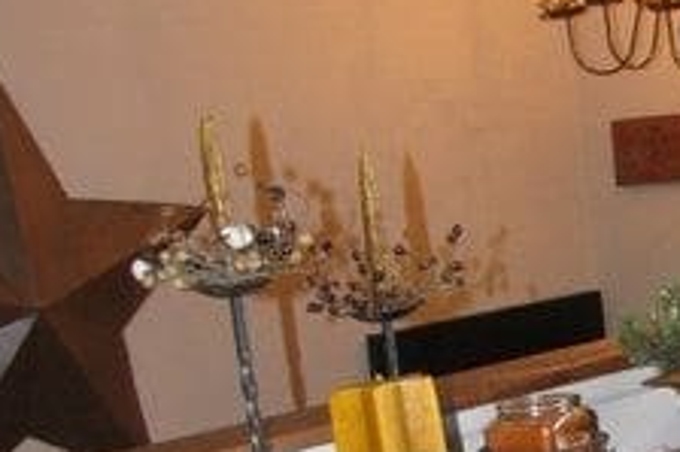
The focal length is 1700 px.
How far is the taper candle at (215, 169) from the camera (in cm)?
178.5
